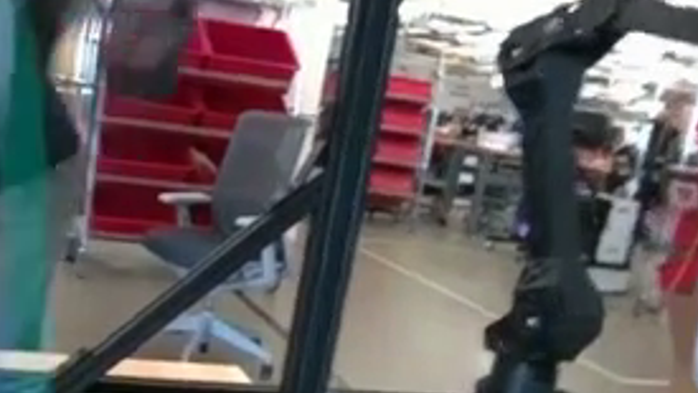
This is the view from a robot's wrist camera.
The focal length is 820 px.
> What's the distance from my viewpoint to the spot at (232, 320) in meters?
3.45 m.
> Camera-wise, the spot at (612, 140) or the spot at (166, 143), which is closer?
The spot at (166, 143).
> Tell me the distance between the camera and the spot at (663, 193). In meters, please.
4.57 m.
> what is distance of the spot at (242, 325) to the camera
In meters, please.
3.44 m.
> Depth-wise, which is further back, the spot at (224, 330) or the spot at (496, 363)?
The spot at (224, 330).
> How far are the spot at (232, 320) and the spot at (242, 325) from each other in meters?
0.05 m.
